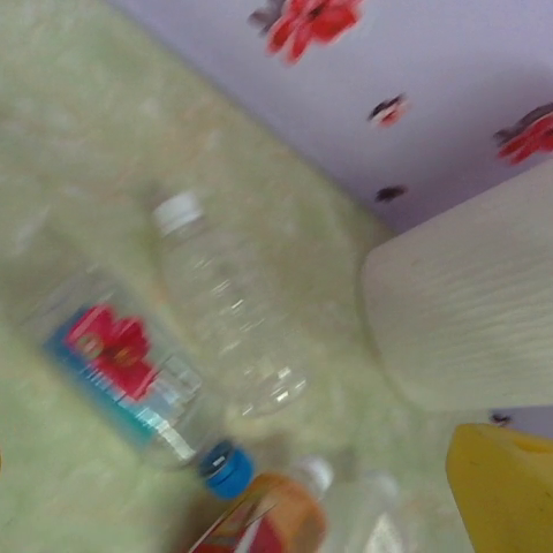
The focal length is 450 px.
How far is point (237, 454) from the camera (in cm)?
27.5
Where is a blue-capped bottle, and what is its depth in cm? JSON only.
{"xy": [74, 310], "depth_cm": 23.5}
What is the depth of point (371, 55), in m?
0.473
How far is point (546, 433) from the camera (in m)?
0.673
